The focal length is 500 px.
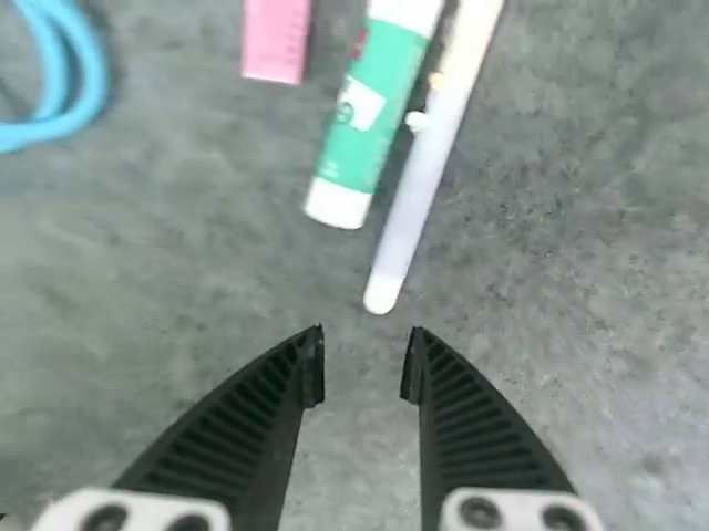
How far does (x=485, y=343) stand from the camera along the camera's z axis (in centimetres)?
20.2

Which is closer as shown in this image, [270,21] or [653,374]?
[270,21]

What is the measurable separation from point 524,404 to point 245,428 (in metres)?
0.152

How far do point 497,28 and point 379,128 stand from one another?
5.5 centimetres

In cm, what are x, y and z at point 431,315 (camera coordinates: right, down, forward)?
(2.6, 2.0, 19.5)

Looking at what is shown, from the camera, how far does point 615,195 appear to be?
0.187 meters

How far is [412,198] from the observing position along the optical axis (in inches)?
6.89

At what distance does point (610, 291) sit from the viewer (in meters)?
0.200

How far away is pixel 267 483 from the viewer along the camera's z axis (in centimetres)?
9.0

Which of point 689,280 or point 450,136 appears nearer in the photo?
point 450,136

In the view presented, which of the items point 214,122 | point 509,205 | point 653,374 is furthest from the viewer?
point 653,374

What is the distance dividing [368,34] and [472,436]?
0.114 meters

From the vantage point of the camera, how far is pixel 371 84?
0.483ft

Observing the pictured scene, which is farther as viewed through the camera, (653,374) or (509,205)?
(653,374)

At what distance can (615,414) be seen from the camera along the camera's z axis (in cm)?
22.0

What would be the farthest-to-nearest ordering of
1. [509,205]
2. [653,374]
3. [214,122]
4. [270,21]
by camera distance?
[653,374] > [509,205] > [214,122] > [270,21]

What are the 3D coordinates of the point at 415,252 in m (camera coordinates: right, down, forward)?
(0.019, -0.005, 0.185)

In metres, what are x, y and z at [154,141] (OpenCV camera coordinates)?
(-0.068, -0.041, 0.163)

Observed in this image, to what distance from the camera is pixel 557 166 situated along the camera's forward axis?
181 millimetres

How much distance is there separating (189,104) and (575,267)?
0.497ft

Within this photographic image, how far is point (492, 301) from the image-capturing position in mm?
196

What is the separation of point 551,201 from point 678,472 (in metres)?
0.153

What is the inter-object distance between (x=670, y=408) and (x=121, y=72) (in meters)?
0.254
